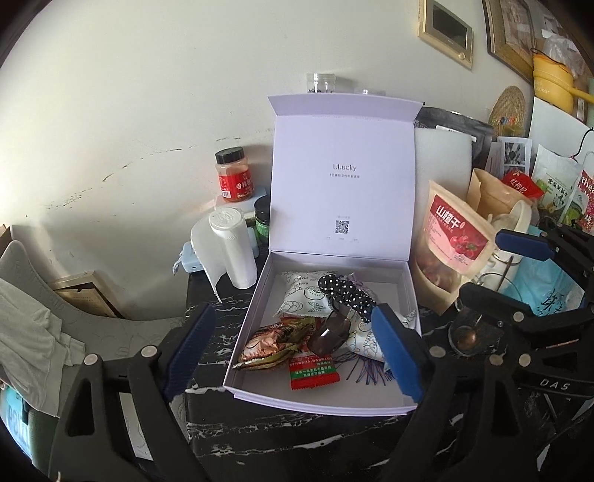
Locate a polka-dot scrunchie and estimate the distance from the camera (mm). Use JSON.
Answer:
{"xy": [347, 294], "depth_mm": 274}

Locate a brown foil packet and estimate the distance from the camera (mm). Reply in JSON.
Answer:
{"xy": [269, 346], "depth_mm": 240}

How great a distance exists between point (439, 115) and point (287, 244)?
0.388m

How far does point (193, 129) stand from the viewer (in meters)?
0.414

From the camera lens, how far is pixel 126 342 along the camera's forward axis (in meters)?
0.555

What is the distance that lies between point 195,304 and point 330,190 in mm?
299

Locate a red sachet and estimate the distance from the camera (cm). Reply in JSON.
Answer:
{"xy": [313, 372], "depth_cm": 24.3}

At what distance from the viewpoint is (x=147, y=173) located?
0.440 meters

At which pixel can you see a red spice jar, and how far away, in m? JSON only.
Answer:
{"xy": [234, 174], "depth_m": 0.442}

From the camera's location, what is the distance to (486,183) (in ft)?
0.941

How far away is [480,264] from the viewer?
0.743ft

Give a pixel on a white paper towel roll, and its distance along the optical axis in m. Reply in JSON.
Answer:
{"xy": [234, 252], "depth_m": 0.331}

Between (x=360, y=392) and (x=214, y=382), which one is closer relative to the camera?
(x=360, y=392)

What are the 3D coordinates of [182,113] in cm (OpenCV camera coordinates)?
(-23.6, -26.6, 38.5)

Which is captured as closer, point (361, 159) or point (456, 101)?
point (361, 159)

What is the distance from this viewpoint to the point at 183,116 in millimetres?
391

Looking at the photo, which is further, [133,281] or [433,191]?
[133,281]

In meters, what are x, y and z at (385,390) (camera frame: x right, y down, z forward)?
(0.119, 0.199, 0.234)

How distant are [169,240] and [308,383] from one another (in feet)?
1.705

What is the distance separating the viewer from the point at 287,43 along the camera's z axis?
13.34 inches

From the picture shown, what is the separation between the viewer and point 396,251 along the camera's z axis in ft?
1.096

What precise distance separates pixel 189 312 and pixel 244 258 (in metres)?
0.142

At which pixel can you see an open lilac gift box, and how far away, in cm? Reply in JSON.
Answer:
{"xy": [406, 281], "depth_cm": 31.8}
